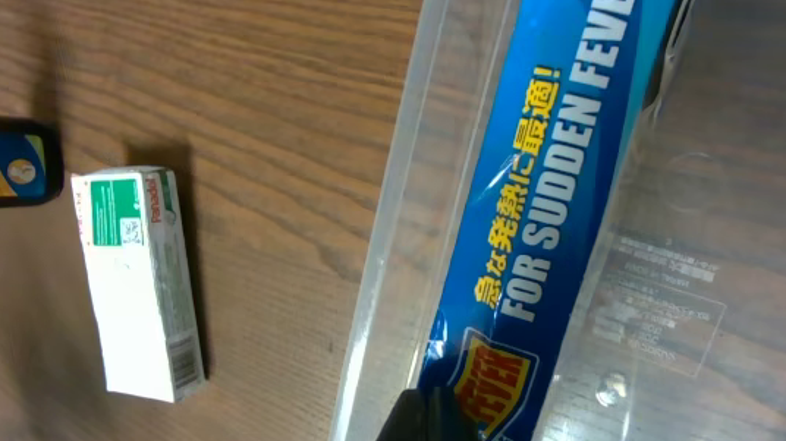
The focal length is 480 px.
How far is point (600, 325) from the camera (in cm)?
18.2
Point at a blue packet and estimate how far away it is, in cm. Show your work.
Position in the image: (588, 37)
Opposite edges: (467, 202), (595, 239)
Size in the image = √((595 - 467)² + (239 - 202)²) = 133 px
Actual size ≈ 2.4 cm
Depth = focal length × actual size / size in the image = 480 × 2.4 / 133 = 8.7 cm
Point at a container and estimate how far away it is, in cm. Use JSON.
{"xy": [722, 412], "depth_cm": 17.0}
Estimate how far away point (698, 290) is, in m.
0.17
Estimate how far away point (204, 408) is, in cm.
27.3
